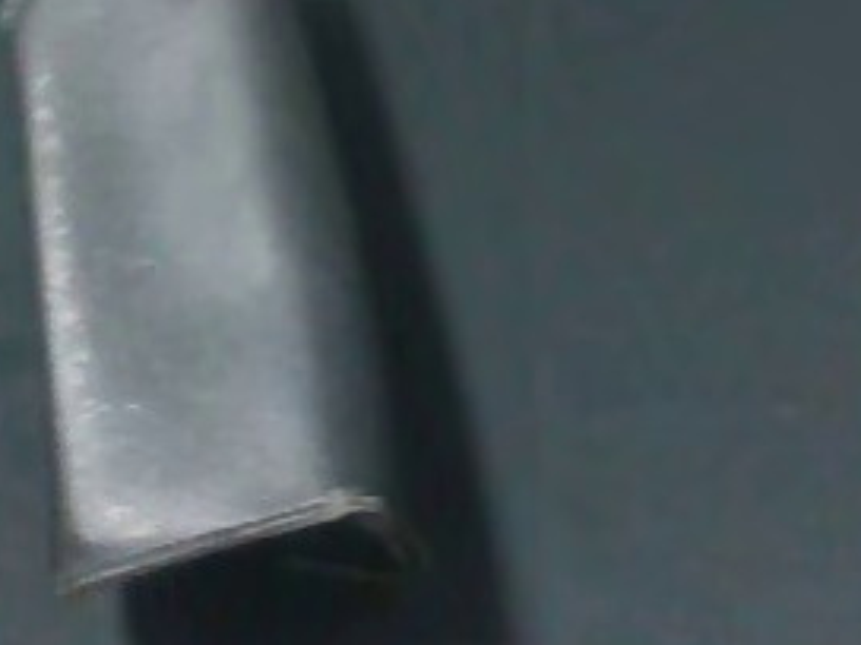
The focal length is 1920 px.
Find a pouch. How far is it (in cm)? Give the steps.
Position in the image: (201, 241)
Edge pixels: (35, 250), (353, 217)
Apparent size = sqrt((353 - 35)^2 + (250 - 217)^2) = 320 px
Actual size ≈ 7.0 cm
Depth = focal length * actual size / apparent size = 1920 * 7.0 / 320 = 42.0 cm
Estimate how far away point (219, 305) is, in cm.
39.0
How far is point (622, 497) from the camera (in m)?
0.390
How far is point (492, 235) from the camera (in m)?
0.436
